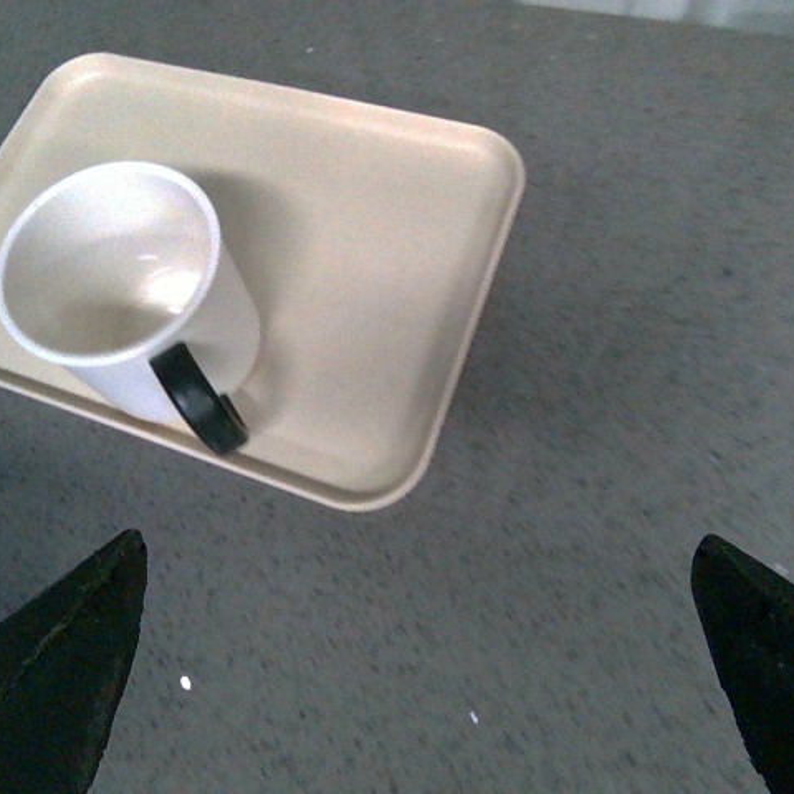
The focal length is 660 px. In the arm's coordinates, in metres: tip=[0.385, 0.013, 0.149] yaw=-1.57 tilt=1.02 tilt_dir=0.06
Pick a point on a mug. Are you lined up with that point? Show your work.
Mug: at (121, 288)
Going straight down, the gripper lands at: (422, 682)
Gap right in the picture ≈ -0.151 m
Gap up in the picture ≈ 0.187 m
Picture right, in the arm's axes = (cos(yaw), sin(yaw)) = (cos(-1.57), sin(-1.57)) = (0.001, -1.000)
Picture up, in the arm's axes = (-sin(yaw), cos(yaw)) = (1.000, 0.001)
Move = gap right · picture right + gap up · picture up = -0.151 · (0.001, -1.000) + 0.187 · (1.000, 0.001) = (0.187, 0.151) m
Goal = tip + move = (0.385, 0.013) + (0.187, 0.151) = (0.572, 0.164) m
Distance to move = √(0.187² + 0.151²) = 0.240 m
Lined up (within 0.02 m)? 0.240 ≥ 0.02, so no
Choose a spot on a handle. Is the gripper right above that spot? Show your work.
Handle: at (209, 412)
Going straight down, the gripper lands at: (422, 682)
Gap right in the picture ≈ -0.081 m
Gap up in the picture ≈ 0.091 m
Picture right, in the arm's axes = (cos(yaw), sin(yaw)) = (cos(-1.57), sin(-1.57)) = (0.001, -1.000)
Picture up, in the arm's axes = (-sin(yaw), cos(yaw)) = (1.000, 0.001)
Move = gap right · picture right + gap up · picture up = -0.081 · (0.001, -1.000) + 0.091 · (1.000, 0.001) = (0.091, 0.081) m
Goal = tip + move = (0.385, 0.013) + (0.091, 0.081) = (0.476, 0.094) m
Distance to move = √(0.091² + 0.081²) = 0.122 m
Lined up (within 0.02 m)? 0.122 ≥ 0.02, so no
